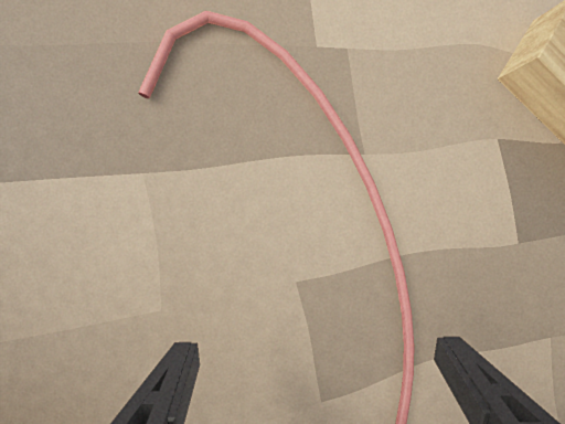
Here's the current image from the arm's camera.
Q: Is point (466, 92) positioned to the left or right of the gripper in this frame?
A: right
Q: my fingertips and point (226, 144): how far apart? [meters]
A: 0.097 meters
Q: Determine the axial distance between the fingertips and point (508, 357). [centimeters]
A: 6.9 centimeters
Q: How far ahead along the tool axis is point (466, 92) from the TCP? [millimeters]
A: 126 millimeters
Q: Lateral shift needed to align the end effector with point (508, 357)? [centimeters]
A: 10.9 centimeters right
